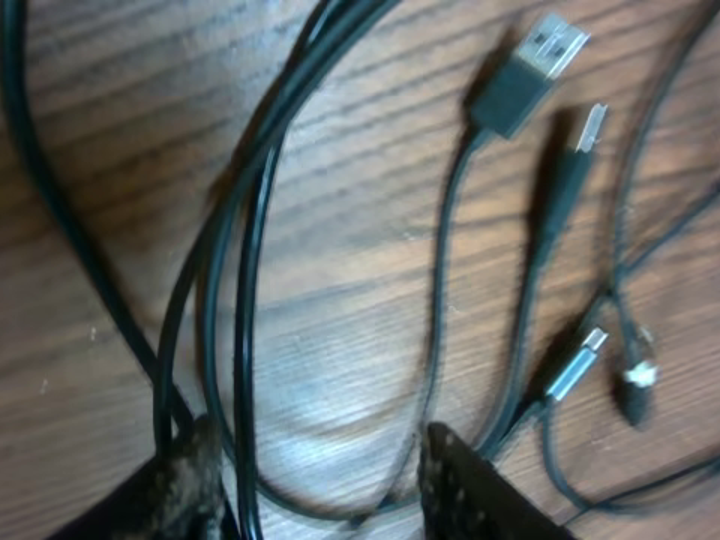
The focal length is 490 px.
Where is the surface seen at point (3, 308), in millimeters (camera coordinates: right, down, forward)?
(-88, 9, 113)

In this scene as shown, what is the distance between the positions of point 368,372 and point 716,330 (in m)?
0.148

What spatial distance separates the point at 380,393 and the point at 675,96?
133mm

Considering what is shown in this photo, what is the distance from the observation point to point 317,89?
0.403 feet

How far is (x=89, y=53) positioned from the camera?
0.104 metres

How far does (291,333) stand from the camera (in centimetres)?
14.1

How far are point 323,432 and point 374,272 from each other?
0.181 ft

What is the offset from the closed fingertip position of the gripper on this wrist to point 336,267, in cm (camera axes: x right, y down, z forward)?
(0.0, -3.4, 4.5)

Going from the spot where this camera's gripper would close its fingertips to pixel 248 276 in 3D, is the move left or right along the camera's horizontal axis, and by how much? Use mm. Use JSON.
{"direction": "left", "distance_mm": 22}

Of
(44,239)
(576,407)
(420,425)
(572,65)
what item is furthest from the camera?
(576,407)

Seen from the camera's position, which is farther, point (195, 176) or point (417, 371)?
point (417, 371)

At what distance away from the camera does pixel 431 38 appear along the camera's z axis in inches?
5.05

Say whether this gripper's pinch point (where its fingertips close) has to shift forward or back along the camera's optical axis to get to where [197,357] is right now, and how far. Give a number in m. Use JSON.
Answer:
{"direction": "forward", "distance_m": 0.038}

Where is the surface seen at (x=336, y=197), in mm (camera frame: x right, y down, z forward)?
(-7, -20, 133)

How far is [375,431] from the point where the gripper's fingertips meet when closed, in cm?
7.1

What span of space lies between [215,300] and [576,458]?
15.9cm

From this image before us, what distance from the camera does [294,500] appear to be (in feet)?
0.526

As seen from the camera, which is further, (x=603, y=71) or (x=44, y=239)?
(x=603, y=71)

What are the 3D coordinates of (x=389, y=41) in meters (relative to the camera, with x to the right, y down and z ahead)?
(0.007, -0.058, 0.125)

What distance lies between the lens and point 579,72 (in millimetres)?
146

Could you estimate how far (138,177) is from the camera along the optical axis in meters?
0.115

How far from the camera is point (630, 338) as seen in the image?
0.610ft

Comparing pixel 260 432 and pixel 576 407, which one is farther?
pixel 576 407

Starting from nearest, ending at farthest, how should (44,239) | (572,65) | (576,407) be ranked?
(44,239) → (572,65) → (576,407)

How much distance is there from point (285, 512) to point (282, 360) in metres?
0.057

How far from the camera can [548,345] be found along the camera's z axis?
17.6 centimetres

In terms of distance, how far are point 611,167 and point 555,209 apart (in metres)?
0.028
